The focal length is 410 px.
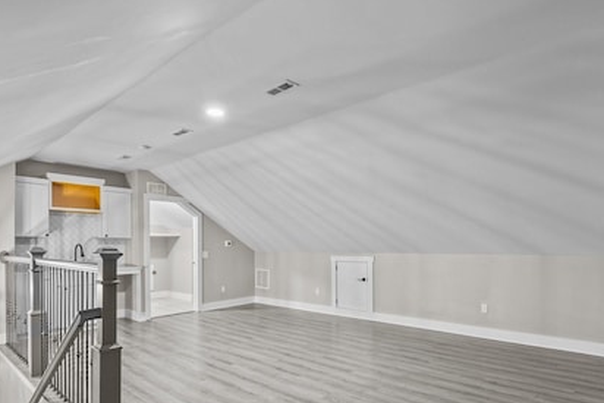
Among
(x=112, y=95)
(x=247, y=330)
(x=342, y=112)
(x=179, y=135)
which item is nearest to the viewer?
(x=112, y=95)

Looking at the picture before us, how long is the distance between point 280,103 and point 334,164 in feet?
4.56

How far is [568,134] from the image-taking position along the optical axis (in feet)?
11.5

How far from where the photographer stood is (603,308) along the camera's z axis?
4877 mm

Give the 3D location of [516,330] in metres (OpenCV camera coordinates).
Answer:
(2.85, 1.73, 5.46)

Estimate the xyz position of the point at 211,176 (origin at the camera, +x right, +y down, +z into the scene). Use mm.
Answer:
(-1468, -382, 6670)

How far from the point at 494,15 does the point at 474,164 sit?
76.4 inches

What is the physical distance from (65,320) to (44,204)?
3011 mm

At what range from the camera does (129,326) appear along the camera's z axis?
6442mm

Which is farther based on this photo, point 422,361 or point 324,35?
point 422,361

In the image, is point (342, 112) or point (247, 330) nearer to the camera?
point (342, 112)

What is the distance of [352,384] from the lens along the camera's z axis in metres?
3.83

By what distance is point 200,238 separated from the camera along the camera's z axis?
8068 millimetres

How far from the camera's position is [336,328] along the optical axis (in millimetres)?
6325

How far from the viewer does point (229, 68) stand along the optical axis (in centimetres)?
329

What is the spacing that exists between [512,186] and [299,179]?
264 cm

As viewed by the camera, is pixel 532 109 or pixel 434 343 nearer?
pixel 532 109

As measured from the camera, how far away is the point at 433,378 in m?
4.00

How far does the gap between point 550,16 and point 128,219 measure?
662 centimetres

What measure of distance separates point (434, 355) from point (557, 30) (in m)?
3.60

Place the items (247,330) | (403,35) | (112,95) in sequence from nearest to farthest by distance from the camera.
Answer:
(403,35) < (112,95) < (247,330)

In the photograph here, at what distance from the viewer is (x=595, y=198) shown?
4043 millimetres

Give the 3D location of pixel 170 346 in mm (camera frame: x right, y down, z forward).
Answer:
(-1737, 1922, 5232)
